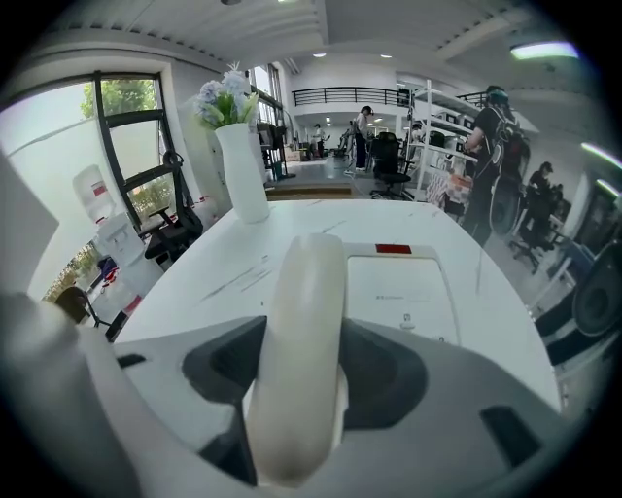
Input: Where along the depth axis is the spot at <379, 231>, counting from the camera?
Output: 29.1 cm
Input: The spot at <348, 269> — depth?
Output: 13.3 cm
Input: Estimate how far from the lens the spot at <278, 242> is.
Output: 29.4 cm
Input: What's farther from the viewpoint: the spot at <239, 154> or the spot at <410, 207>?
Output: the spot at <410, 207>
